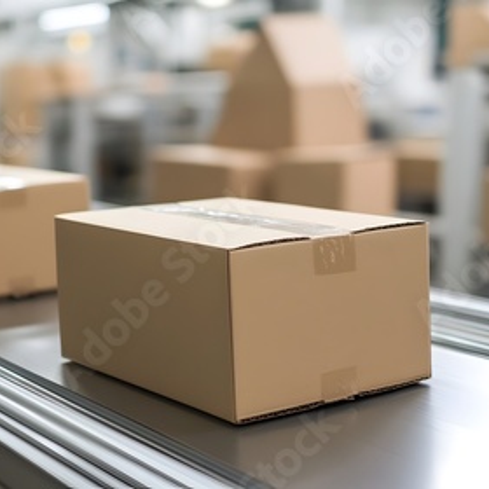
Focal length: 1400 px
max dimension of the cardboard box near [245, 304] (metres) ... 0.38
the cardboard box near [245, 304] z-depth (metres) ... 1.38
